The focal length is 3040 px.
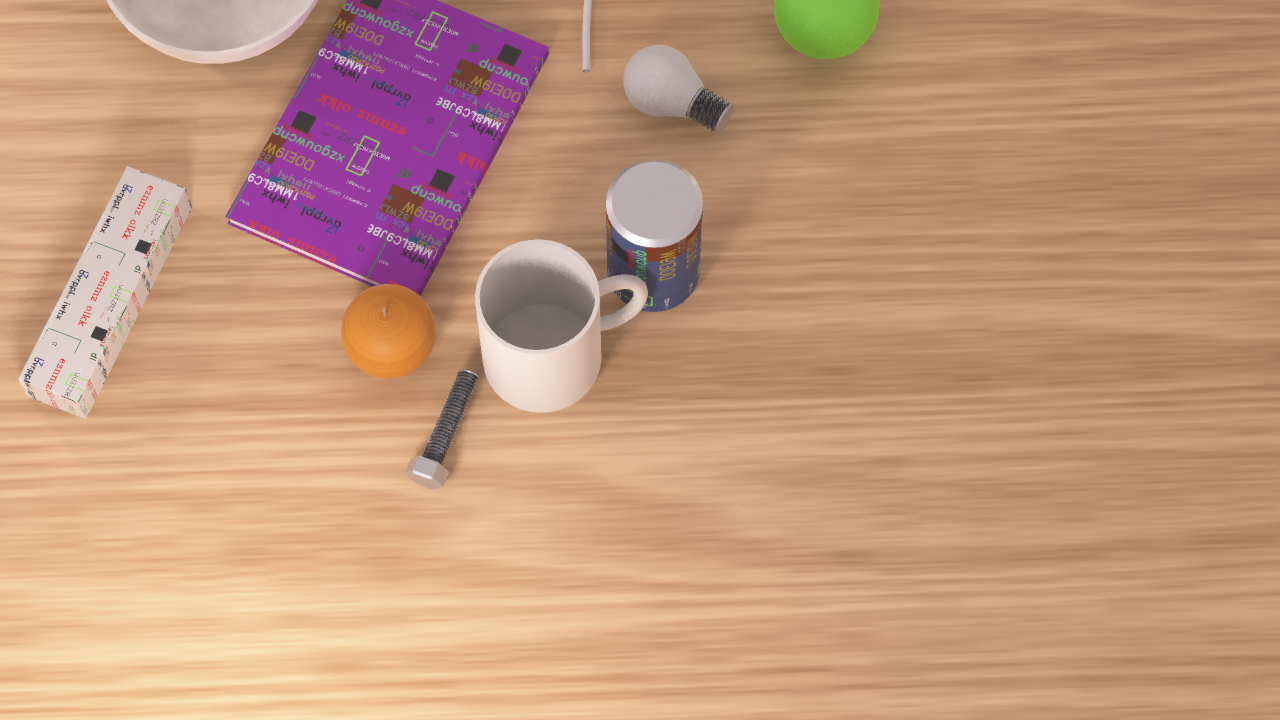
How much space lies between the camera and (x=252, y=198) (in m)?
2.176

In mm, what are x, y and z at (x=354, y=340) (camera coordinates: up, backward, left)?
(13, -2096, 197)

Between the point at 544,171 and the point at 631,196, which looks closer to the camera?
the point at 631,196

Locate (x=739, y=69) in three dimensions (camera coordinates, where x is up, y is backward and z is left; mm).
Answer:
(213, -2230, -73)

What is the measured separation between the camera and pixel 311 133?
219.6 centimetres

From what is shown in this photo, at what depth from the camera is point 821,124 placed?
7.263ft

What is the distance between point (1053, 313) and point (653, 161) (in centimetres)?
31.6

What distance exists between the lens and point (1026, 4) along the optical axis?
2.251m

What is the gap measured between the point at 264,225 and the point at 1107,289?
0.603 meters

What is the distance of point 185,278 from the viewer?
7.112 feet

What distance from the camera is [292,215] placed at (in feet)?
7.124

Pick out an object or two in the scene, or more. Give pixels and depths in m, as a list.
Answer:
- book (388, 139): 2.194 m
- mug (542, 316): 2.153 m

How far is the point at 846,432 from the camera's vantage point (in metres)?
2.125

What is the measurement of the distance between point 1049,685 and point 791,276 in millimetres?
346

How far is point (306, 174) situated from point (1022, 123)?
0.521 metres

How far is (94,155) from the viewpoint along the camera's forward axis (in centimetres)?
220.4
